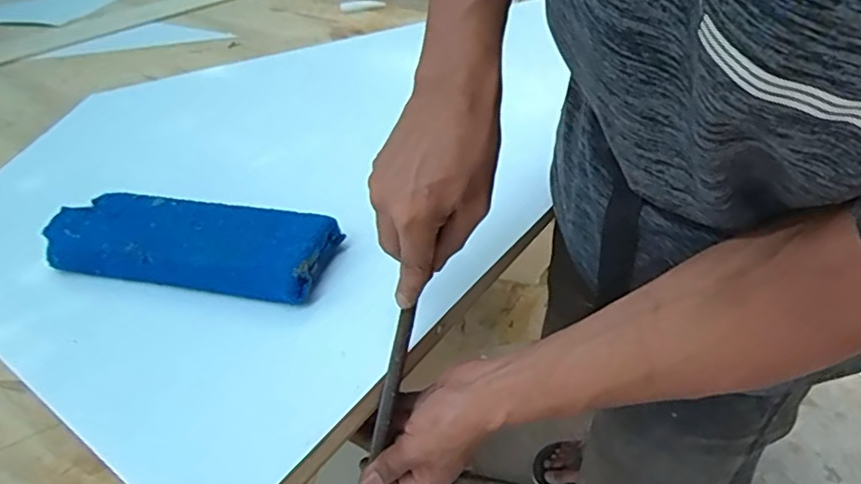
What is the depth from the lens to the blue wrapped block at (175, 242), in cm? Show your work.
Opposite edges: (44, 226), (330, 261)
Real span across the view ≈ 27.0 cm
Span in the image = sqrt((330 - 44)^2 + (261 - 226)^2) = 288 px
Focal length ≈ 590 px
Depth = focal length * real span / span in the image = 590 * 27.0 / 288 = 55.3 cm
